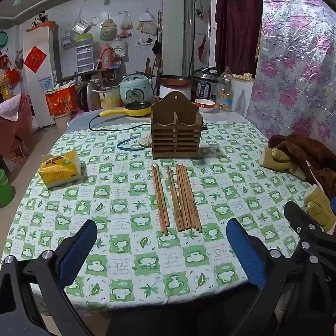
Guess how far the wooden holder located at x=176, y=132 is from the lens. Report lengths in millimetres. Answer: 431
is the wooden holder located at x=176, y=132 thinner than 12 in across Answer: yes
